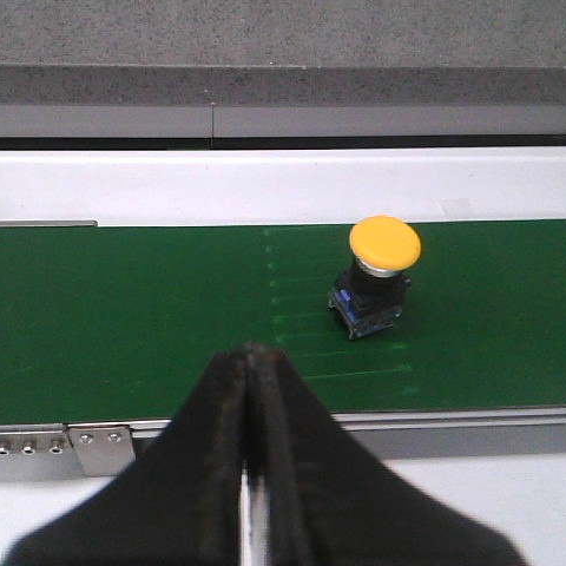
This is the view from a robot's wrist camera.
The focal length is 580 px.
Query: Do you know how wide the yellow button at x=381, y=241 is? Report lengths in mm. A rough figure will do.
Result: 38
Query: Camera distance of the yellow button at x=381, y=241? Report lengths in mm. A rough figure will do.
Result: 318
